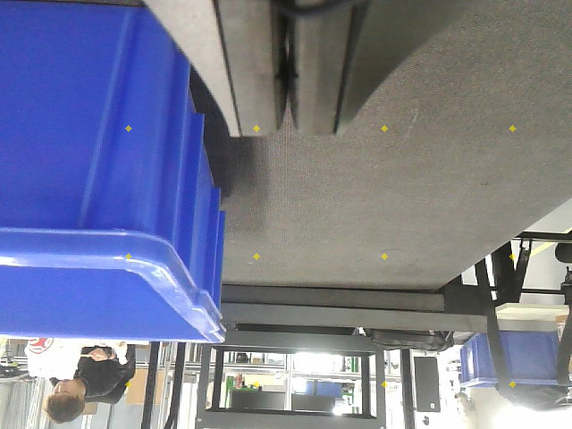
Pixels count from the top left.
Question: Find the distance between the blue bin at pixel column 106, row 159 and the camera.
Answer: 24.4 cm

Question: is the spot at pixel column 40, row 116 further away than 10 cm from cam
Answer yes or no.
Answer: Yes

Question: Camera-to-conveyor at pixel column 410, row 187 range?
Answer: 52.9 cm

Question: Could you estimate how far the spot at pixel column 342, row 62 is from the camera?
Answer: 7.9 cm

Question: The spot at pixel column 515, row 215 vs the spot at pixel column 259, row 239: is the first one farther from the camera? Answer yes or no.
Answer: No

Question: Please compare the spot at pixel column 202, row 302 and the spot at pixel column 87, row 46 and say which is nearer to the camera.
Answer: The spot at pixel column 87, row 46

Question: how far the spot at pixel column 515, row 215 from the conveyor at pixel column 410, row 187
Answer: 18.1 cm

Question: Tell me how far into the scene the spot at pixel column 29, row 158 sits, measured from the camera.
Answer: 24.2 cm

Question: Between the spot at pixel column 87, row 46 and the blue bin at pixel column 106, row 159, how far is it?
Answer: 8.4 cm

